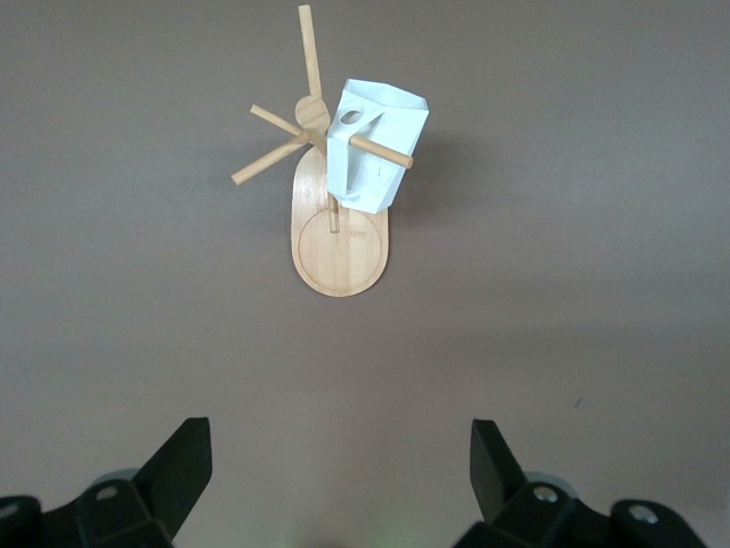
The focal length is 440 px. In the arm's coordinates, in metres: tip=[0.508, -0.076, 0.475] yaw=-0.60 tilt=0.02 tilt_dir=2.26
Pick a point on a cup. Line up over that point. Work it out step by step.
Cup: pixel (386, 120)
Going straight down, the gripper lands at: (367, 293)
Offset right in the picture ≈ 0.026 m
Offset up in the picture ≈ 0.180 m
Picture right, in the arm's axes = (cos(yaw), sin(yaw)) = (cos(-0.60), sin(-0.60)) = (0.825, -0.565)
Picture up, in the arm's axes = (-sin(yaw), cos(yaw)) = (0.565, 0.825)
Move = offset right × picture right + offset up × picture up = 0.026 × (0.825, -0.565) + 0.180 × (0.565, 0.825) = (0.123, 0.134) m
Target = tip + move = (0.508, -0.076) + (0.123, 0.134) = (0.631, 0.058) m
Length of the move = √(0.123² + 0.134²) = 0.182 m
Lined up already (within 0.02 m)? 0.182 ≥ 0.02, so no
